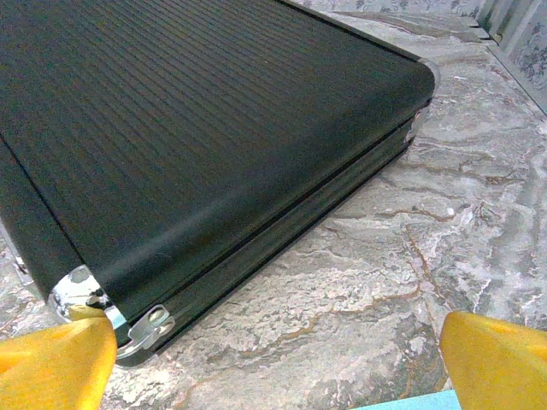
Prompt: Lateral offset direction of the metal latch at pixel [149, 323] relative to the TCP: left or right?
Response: Left.

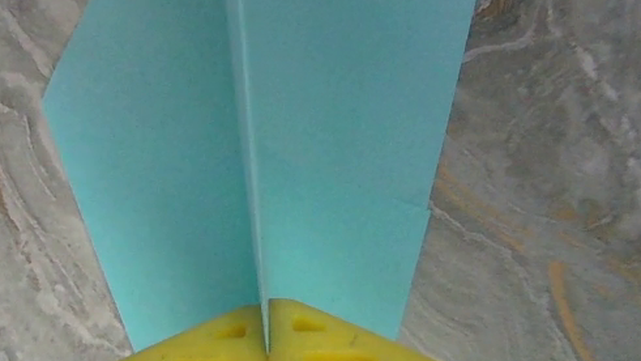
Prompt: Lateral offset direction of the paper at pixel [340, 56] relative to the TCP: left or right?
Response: Right.

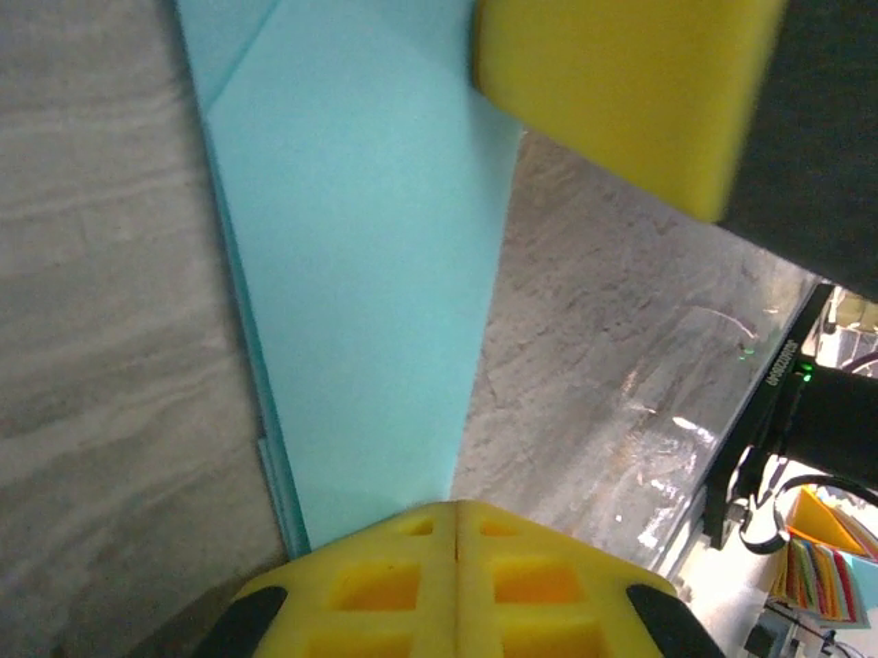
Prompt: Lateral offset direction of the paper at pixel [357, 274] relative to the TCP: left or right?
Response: Left.

